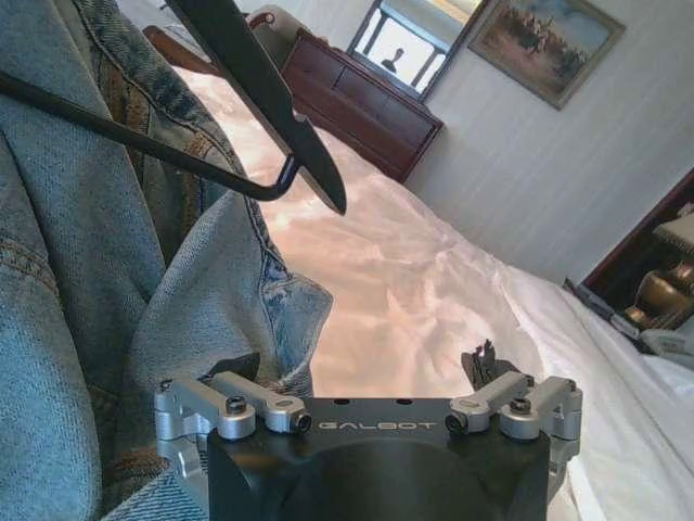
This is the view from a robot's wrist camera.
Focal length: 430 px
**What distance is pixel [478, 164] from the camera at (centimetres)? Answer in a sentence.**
From the viewpoint of this photo, pixel [478, 164] is 319.6 centimetres away.

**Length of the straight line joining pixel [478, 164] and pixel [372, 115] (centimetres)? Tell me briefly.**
Straight-line distance, pixel [478, 164] to pixel [372, 115]: 94.0 centimetres.

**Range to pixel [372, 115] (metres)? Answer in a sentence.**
In camera coordinates, pixel [372, 115] has a depth of 2.826 metres.

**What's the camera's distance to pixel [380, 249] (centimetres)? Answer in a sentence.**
Pixel [380, 249] appears at a camera distance of 79.8 centimetres.

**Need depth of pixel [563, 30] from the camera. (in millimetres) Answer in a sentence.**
In camera coordinates, pixel [563, 30] has a depth of 2814 millimetres.

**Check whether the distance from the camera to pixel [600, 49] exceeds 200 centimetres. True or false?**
True

